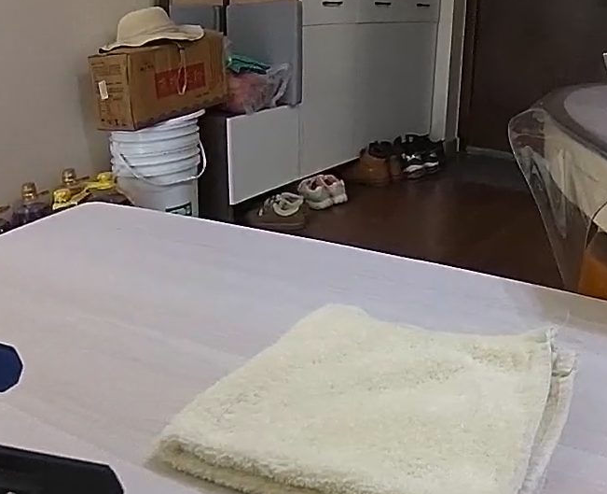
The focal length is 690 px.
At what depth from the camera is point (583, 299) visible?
1.358 feet

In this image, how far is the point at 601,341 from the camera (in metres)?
0.36

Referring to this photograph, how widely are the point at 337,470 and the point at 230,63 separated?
2227 millimetres

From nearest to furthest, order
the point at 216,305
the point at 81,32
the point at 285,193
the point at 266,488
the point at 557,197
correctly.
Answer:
the point at 266,488
the point at 216,305
the point at 557,197
the point at 81,32
the point at 285,193

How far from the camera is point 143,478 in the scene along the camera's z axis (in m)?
0.26

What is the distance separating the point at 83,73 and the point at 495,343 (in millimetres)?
2039

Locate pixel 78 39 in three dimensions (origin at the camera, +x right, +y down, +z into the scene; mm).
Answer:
(-720, -677, 2060)

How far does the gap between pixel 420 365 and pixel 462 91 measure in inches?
129.94

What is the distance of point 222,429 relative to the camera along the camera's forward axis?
0.26 meters

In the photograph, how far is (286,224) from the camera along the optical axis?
96.50 inches

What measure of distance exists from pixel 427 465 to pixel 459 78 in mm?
3356

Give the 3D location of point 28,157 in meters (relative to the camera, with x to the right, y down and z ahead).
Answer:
(-0.834, -0.301, 1.982)

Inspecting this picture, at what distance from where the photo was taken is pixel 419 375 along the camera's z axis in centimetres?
29.6

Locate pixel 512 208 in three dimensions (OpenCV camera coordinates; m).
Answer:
(0.826, -0.169, 2.696)

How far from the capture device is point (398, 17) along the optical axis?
2979 mm

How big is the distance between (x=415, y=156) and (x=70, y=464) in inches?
118.50

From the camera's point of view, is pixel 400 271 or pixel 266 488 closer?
pixel 266 488

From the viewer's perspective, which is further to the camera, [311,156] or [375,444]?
[311,156]

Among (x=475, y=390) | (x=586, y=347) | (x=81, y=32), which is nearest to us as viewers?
(x=475, y=390)

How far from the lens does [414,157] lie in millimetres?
3081

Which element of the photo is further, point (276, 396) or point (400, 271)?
point (400, 271)

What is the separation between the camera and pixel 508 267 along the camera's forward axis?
6.975ft

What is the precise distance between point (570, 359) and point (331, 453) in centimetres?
12.7
